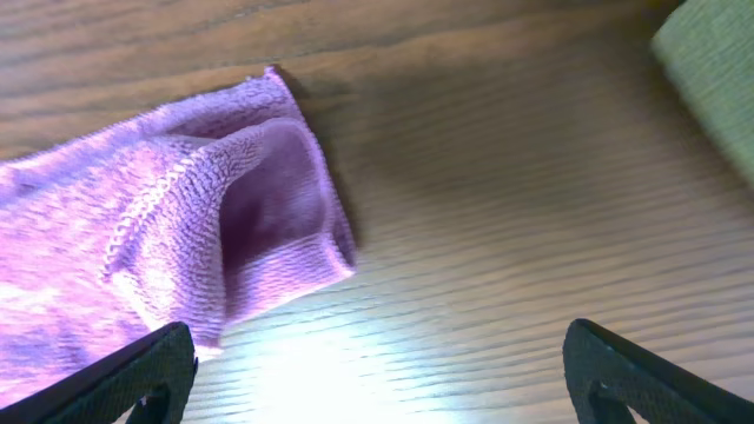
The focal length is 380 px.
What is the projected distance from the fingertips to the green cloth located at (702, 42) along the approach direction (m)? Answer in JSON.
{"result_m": 0.080}

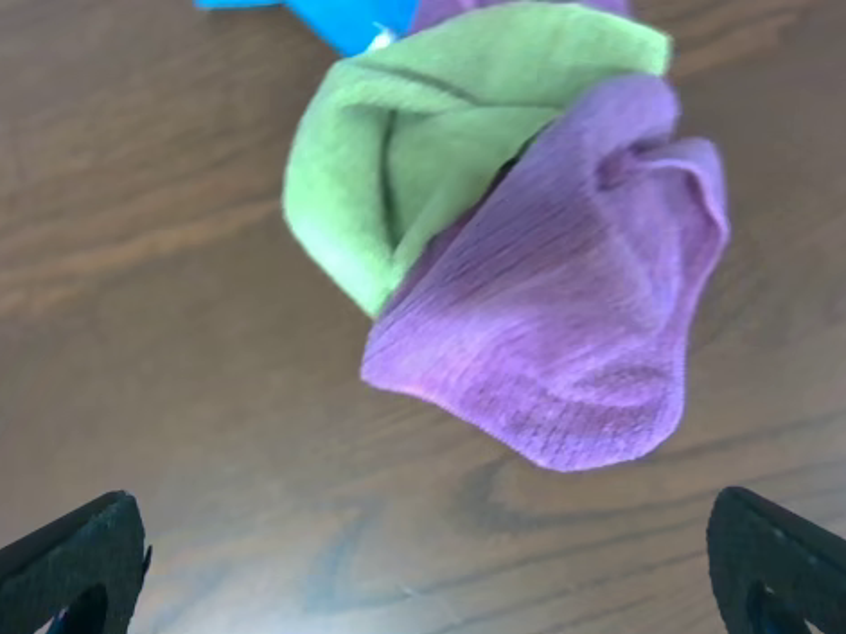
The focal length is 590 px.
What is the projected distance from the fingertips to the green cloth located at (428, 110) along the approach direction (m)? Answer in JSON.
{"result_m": 0.235}

